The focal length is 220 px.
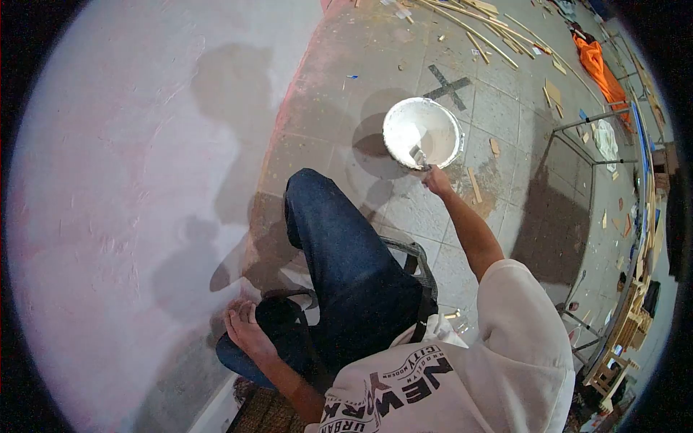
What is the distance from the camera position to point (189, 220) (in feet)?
2.029

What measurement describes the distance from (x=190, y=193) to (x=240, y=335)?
474 millimetres

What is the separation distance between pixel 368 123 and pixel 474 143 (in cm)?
53.4

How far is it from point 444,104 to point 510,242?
77.0cm

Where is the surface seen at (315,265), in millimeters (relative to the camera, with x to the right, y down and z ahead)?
(-70, 90, 487)

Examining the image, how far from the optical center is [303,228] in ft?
1.554

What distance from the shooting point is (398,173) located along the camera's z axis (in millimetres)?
949

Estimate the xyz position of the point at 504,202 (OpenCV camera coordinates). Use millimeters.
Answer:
(805, -115, 913)

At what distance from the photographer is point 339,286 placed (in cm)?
45.1

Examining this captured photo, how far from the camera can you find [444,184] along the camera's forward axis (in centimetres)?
59.1

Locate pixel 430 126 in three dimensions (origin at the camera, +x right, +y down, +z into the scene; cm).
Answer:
(37.3, -43.4, 86.0)

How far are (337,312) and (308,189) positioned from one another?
0.274 metres

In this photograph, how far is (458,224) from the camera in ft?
1.589

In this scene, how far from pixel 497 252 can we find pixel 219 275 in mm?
1010

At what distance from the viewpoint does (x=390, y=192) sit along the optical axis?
3.158 feet

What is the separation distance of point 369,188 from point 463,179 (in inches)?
17.95

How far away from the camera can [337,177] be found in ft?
3.249

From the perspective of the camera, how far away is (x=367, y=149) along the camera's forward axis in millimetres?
953
